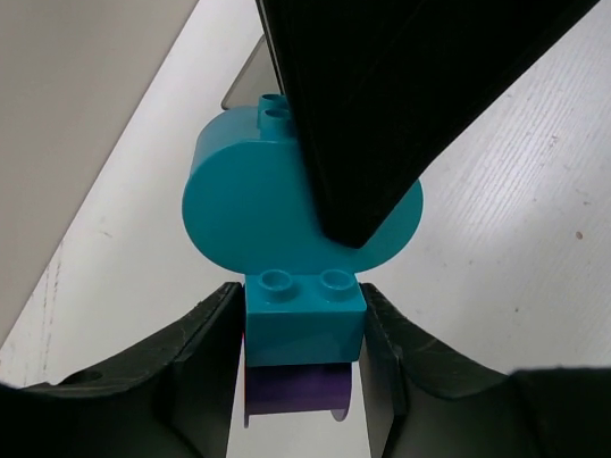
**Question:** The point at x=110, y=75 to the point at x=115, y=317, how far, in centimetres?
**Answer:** 27.3 cm

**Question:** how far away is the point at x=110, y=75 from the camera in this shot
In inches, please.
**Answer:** 20.1 in

